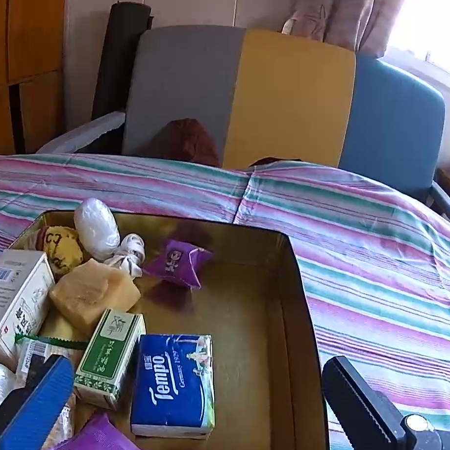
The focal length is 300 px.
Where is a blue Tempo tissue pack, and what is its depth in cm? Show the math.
Position in the image: (175, 387)
Edge pixels: (134, 385), (213, 387)
Apparent span = sqrt((213 - 134)^2 + (387 - 385)^2) = 79 px
True span ≈ 5.1 cm
Depth = focal length * true span / apparent span = 300 * 5.1 / 79 = 19.4 cm
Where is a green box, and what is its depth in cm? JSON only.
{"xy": [112, 352], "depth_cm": 19.8}
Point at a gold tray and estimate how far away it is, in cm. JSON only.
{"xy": [299, 299], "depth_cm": 23.8}
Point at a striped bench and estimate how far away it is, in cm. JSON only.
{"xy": [293, 101], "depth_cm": 80.6}
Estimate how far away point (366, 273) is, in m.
0.358
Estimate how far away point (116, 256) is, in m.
0.281
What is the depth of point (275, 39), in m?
0.743
